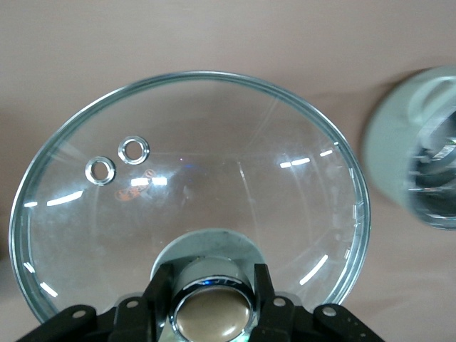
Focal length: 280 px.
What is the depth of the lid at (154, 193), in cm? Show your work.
Actual span ≈ 23.6 cm
Edge pixels: (15, 200), (364, 185)
Span in pixels = √((364 − 15)² + (200 − 185)²) = 349 px
Depth = focal length × actual span / span in pixels = 280 × 23.6 / 349 = 18.9 cm
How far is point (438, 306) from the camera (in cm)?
71.4
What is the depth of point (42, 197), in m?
0.176
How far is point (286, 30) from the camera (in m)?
0.417
